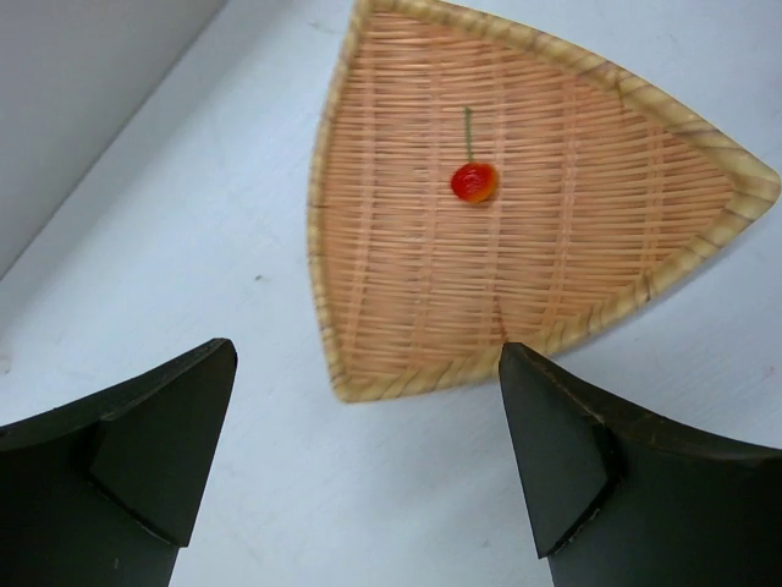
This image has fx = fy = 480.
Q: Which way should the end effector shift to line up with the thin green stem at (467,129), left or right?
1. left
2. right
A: 2.
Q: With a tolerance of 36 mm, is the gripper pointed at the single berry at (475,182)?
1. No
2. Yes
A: 1.
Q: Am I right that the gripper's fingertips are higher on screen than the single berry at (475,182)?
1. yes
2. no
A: 2.
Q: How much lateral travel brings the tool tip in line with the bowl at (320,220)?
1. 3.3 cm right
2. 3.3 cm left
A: 2.
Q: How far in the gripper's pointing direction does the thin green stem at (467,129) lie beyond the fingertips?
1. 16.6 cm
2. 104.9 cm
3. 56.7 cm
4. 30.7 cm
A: 1.
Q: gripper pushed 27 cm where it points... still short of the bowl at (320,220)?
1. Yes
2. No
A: 2.
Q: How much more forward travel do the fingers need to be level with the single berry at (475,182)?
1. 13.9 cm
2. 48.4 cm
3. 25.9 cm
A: 1.
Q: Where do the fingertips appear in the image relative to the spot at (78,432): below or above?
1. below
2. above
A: 2.
